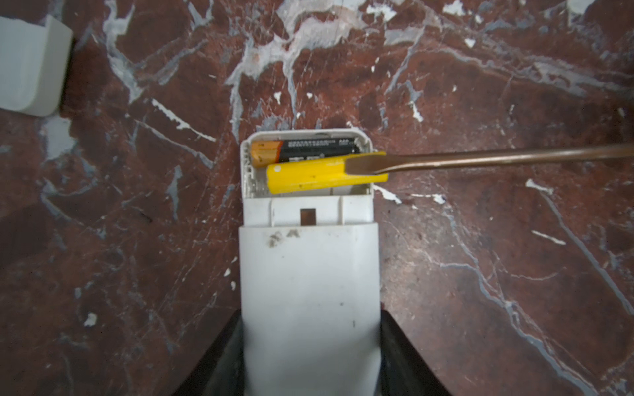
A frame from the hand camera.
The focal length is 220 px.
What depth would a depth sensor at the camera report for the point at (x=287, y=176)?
3 in
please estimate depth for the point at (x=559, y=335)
4 in
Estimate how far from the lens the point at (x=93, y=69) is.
4 in
